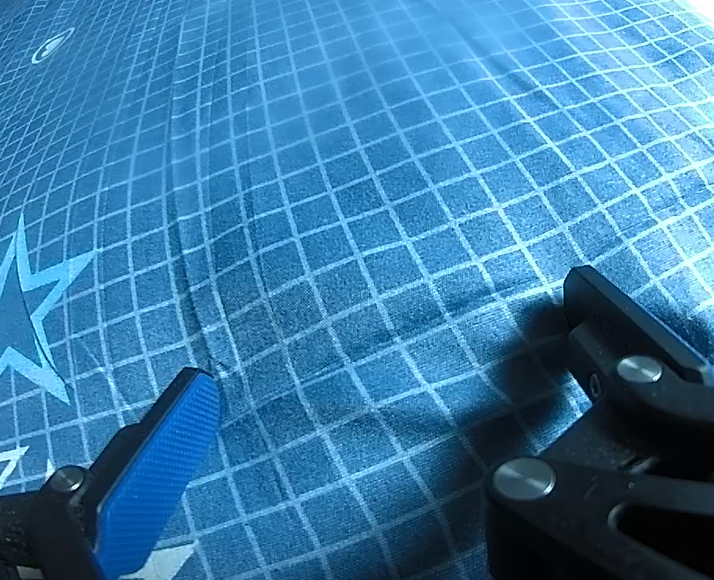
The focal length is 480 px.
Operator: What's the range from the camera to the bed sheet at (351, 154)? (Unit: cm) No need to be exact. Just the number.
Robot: 30
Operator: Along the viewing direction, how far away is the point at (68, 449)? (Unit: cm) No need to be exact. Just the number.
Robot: 23
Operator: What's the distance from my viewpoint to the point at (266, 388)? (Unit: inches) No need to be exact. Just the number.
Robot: 9
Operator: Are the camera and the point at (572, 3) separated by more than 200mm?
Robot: Yep.
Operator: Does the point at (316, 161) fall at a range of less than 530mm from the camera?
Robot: Yep.
